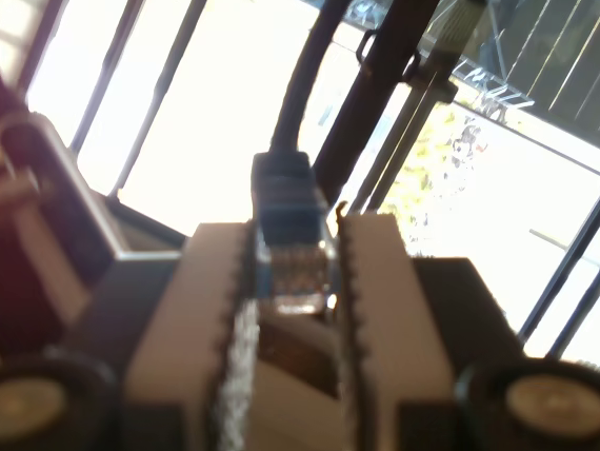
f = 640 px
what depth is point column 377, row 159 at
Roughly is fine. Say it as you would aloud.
Two hundred sixty centimetres.
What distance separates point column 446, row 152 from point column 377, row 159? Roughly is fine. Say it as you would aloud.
Sixty-one centimetres.
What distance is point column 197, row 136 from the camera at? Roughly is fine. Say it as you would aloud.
Three hundred twenty-eight centimetres.
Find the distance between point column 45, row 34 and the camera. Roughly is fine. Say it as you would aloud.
Three hundred sixteen centimetres.
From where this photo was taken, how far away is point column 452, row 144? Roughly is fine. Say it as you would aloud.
Three hundred six centimetres.
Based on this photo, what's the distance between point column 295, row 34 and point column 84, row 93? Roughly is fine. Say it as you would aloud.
One hundred nine centimetres.
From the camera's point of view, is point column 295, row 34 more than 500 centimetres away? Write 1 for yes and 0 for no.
0
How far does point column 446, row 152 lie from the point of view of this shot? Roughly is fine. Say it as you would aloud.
Three hundred seven centimetres.
